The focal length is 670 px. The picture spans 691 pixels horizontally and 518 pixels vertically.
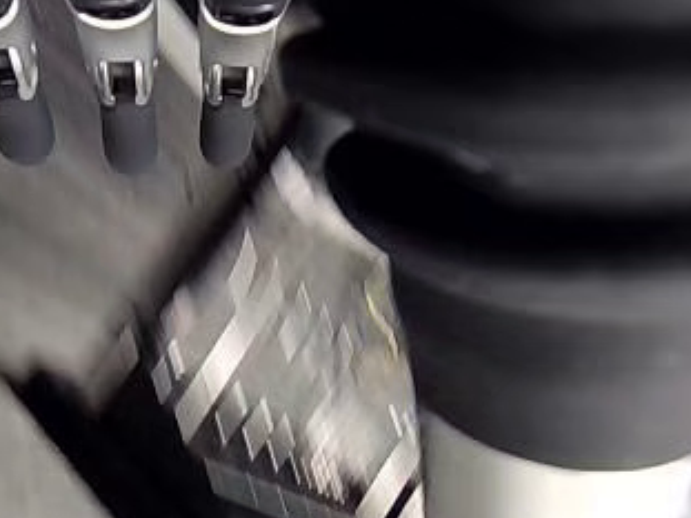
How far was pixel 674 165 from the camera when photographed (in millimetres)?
65

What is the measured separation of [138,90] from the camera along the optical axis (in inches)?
6.60

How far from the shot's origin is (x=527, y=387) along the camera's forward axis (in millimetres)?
130

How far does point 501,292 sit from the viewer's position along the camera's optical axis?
0.093 meters

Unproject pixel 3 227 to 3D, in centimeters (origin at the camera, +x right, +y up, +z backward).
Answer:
(-37.2, 3.4, -69.2)

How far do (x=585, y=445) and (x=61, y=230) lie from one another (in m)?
0.720

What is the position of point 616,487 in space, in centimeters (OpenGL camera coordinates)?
(5.6, -4.7, -15.3)

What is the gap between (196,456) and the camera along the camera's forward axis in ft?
1.135

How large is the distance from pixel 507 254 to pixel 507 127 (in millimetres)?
27

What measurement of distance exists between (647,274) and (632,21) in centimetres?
3.0

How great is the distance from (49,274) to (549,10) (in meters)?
0.795

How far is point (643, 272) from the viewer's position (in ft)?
0.253

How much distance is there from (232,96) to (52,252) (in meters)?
0.656

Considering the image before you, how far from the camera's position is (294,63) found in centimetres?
7.8

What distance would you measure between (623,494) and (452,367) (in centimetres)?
5.2

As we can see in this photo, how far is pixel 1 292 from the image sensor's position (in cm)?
72.4

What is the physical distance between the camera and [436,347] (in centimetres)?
13.0

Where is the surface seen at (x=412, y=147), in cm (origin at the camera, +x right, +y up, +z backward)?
(0.9, 1.5, -9.0)
